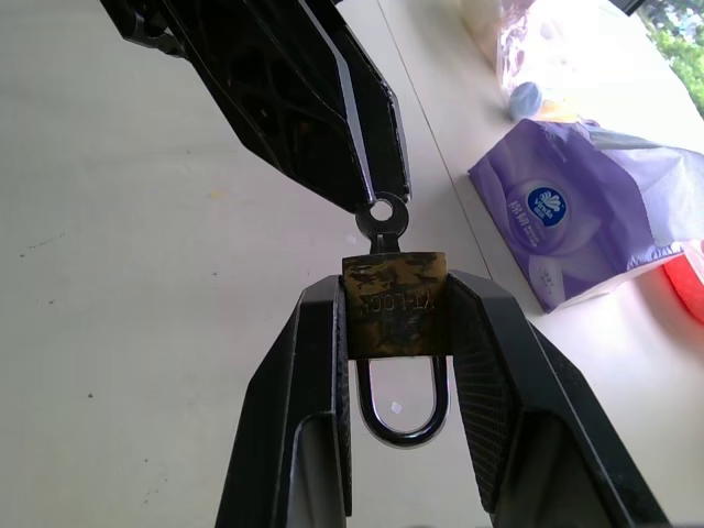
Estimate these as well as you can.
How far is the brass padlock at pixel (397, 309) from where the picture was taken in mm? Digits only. 94
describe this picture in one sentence Black gripper jaws hold a worn brass padlock with a key in it over a white surface, with another black gripper at the key's head and a purple package off to the right.
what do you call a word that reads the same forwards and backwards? a palindrome
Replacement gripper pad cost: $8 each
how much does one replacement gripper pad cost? $8
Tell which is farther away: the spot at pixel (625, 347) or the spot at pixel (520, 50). spot at pixel (520, 50)
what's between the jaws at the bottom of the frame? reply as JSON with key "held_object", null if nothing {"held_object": "padlock"}
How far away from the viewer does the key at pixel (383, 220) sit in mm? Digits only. 104
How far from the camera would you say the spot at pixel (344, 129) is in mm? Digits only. 93
